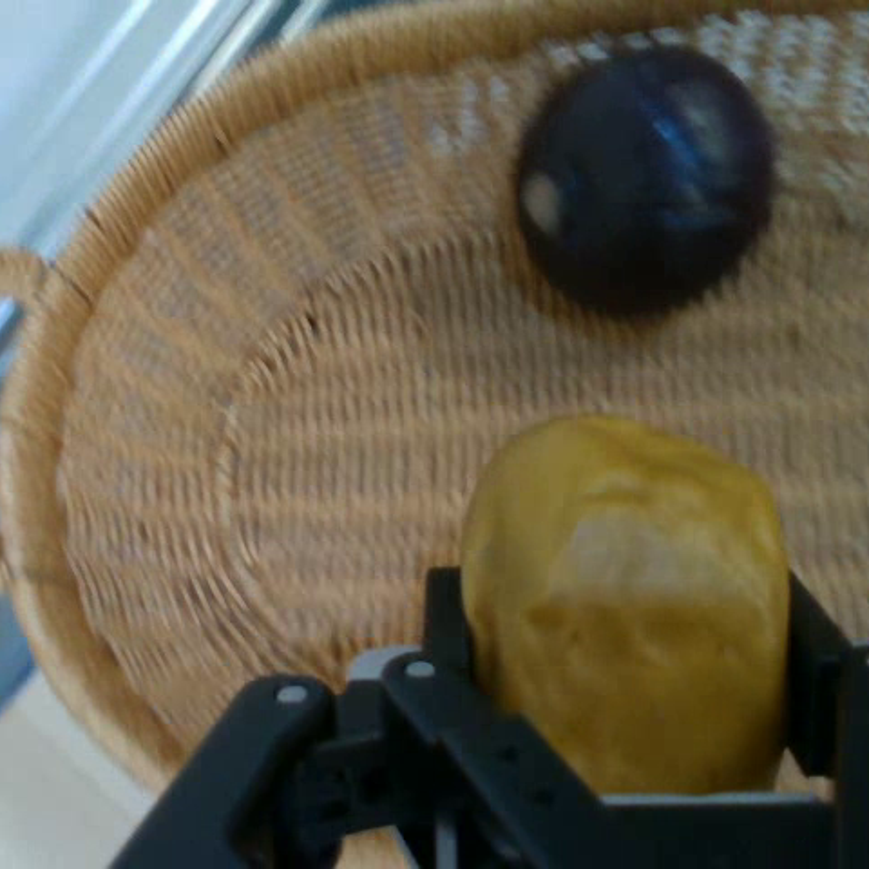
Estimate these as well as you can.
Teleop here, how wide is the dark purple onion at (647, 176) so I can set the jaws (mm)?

78mm

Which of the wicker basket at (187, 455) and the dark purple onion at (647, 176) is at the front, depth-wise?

the dark purple onion

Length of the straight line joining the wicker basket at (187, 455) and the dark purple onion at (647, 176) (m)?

0.180m

